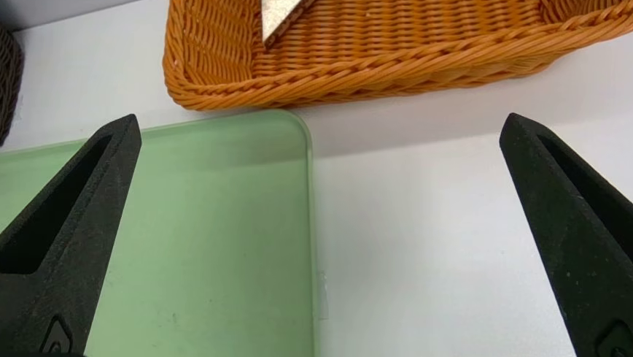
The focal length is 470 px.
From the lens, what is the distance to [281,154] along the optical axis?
36.9cm

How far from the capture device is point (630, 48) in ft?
1.115

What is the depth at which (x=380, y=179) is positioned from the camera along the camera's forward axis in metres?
0.346

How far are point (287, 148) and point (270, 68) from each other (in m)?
0.072

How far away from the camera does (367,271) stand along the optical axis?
1.068ft

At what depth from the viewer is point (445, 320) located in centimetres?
30.4

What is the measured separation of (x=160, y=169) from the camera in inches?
15.40

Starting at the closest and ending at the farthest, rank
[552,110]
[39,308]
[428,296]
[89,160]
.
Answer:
[39,308], [89,160], [428,296], [552,110]

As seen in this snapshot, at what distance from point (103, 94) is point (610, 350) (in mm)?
453

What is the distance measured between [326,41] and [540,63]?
15.9 cm

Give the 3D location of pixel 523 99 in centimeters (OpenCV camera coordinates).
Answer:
(14.6, -5.6, 34.4)

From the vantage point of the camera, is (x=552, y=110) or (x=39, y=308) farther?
(x=552, y=110)

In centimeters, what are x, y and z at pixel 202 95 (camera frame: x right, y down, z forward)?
(-7.5, -5.4, 30.1)

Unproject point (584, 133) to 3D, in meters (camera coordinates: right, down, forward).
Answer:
(0.177, -0.031, 0.326)

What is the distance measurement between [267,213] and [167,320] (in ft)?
0.347

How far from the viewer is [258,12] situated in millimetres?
413

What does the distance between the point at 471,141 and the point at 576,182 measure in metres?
0.251

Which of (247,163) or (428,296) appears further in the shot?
(247,163)

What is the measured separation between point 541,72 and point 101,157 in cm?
33.3

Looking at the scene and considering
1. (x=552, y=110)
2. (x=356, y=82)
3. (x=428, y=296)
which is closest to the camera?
(x=356, y=82)

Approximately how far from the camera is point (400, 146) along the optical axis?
35.2 centimetres

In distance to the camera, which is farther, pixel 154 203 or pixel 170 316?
pixel 154 203

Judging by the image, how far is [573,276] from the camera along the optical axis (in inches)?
3.64
